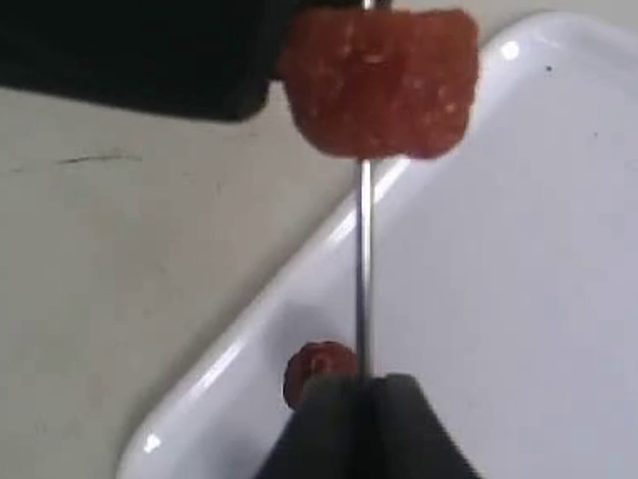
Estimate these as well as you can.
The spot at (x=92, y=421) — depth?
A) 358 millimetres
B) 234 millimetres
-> A
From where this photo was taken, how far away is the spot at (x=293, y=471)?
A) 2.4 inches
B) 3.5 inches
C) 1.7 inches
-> B
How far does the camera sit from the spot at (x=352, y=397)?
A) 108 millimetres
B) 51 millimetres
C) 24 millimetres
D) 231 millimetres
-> A
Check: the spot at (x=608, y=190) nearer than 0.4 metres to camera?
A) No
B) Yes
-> B
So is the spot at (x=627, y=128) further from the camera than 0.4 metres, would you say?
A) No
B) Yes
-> A
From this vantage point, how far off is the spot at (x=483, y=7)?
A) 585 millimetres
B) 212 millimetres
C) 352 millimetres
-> C
